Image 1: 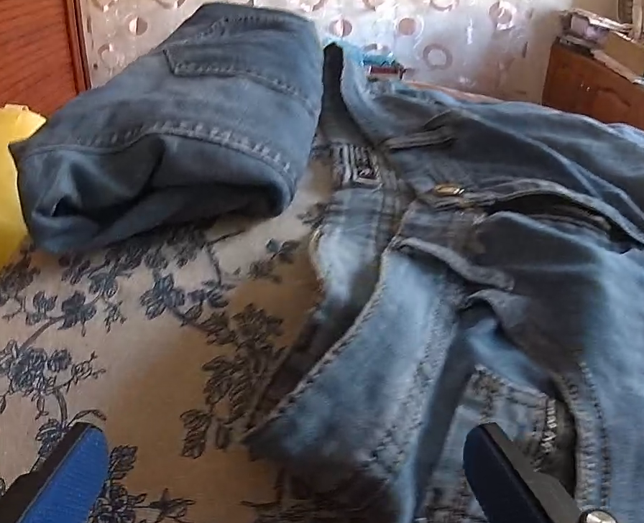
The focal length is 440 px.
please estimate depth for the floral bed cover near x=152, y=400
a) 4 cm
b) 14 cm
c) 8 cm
b)
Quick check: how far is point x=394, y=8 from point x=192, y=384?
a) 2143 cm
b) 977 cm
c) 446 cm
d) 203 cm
d)
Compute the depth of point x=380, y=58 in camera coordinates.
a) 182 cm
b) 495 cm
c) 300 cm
a)
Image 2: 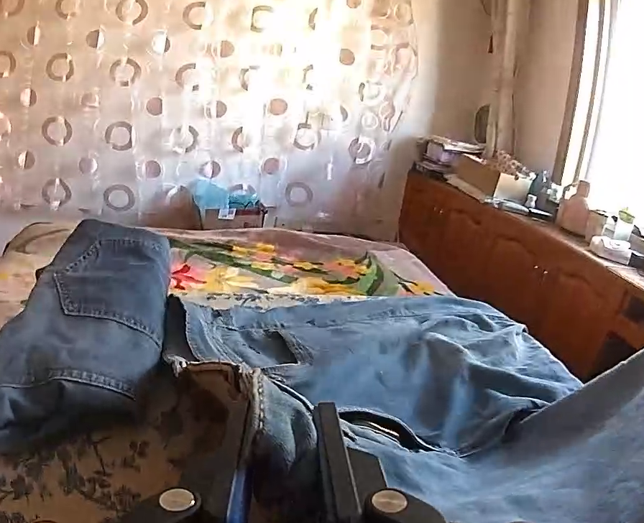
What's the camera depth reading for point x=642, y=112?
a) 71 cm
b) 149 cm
b)
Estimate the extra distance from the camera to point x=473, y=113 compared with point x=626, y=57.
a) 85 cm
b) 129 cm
a)
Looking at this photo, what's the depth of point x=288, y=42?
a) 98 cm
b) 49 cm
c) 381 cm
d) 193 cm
d)
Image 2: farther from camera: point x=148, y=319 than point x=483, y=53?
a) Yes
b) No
b)
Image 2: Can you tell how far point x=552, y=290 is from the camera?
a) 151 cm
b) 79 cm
a)
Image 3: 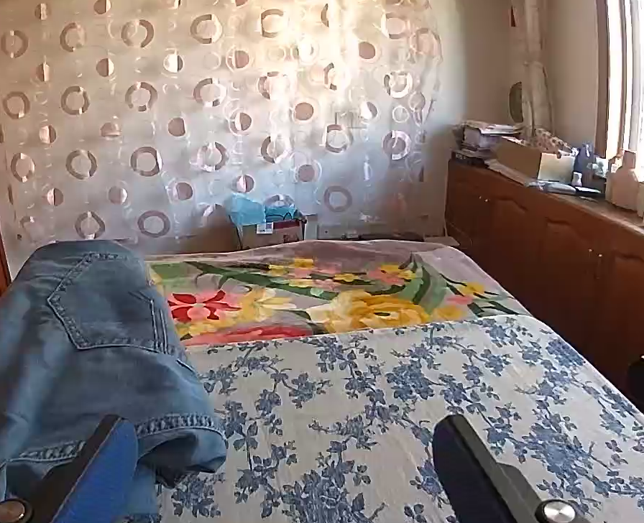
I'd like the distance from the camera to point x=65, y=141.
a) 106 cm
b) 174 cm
b)
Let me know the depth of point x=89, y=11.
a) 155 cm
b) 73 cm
a)
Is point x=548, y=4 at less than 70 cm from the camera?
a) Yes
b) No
b)
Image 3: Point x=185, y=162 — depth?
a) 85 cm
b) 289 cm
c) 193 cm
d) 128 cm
c)
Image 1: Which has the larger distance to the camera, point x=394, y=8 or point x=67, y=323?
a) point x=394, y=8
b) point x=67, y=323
a)
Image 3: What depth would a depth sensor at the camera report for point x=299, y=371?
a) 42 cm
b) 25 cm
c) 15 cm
a)
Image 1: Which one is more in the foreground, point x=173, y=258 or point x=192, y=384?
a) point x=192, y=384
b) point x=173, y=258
a)
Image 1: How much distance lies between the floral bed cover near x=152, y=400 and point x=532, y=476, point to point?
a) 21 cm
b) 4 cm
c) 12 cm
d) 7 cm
c)
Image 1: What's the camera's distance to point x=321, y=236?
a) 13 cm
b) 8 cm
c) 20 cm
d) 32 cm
c)
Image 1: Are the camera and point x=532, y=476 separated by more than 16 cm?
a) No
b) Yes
a)
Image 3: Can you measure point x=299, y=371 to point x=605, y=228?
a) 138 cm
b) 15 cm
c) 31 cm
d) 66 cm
a)
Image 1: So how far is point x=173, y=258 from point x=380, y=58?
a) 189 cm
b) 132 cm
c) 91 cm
a)
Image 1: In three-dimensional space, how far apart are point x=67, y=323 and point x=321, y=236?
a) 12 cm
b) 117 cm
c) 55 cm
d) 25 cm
a)
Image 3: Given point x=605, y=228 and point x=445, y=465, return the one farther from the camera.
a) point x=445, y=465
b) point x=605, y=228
b)
